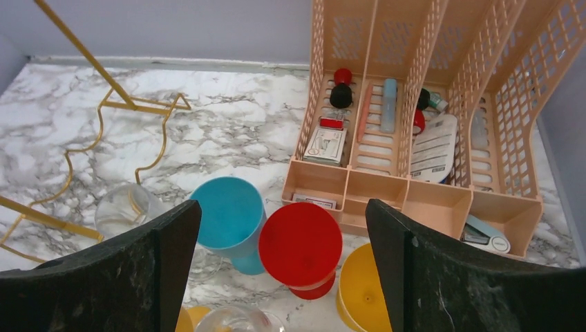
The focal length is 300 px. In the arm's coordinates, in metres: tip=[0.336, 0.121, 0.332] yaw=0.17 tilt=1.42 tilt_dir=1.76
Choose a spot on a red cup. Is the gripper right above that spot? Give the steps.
Red cup: at (300, 241)
Spot straight below the gripper: (304, 276)
Gap right in the picture ≈ -0.005 m
Gap up in the picture ≈ 0.040 m
Picture right, in the arm's axes = (cos(yaw), sin(yaw)) = (cos(0.17), sin(0.17)) = (0.986, 0.169)
Picture up, in the arm's axes = (-sin(yaw), cos(yaw)) = (-0.169, 0.986)
Move = gap right · picture right + gap up · picture up = -0.005 · (0.986, 0.169) + 0.040 · (-0.169, 0.986) = (-0.012, 0.039) m
Goal = tip + move = (0.336, 0.121) + (-0.012, 0.039) = (0.324, 0.160) m
Distance to move = √((-0.012)² + 0.039²) = 0.041 m
Lined up (within 0.02 m)? 0.041 ≥ 0.02, so no
